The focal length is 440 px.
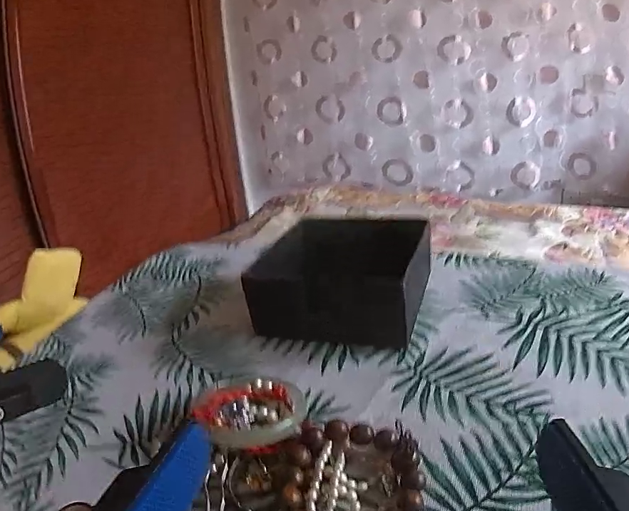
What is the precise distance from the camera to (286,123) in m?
2.35

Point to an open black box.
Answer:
(340, 279)

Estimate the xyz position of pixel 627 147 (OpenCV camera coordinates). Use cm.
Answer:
(144.7, -56.4, 165.7)

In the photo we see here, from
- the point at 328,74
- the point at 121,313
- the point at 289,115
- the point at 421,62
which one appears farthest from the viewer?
the point at 289,115

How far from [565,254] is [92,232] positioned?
1.23 meters

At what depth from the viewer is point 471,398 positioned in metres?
0.25

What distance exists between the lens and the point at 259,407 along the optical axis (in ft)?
0.86

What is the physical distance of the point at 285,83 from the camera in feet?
7.41

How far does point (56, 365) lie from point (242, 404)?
13.0 centimetres

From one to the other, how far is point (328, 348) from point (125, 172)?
3.307 feet

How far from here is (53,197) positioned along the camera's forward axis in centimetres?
90.3

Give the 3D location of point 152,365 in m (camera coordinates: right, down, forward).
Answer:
(-0.137, 0.088, 0.342)

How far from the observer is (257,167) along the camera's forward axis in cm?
252.2

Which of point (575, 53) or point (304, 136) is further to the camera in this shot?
point (304, 136)

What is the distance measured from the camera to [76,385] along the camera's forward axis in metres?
0.33

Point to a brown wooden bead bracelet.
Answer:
(354,492)

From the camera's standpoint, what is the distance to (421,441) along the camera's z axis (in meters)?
0.23

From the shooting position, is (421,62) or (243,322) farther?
(421,62)

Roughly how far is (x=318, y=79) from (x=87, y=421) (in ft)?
7.12
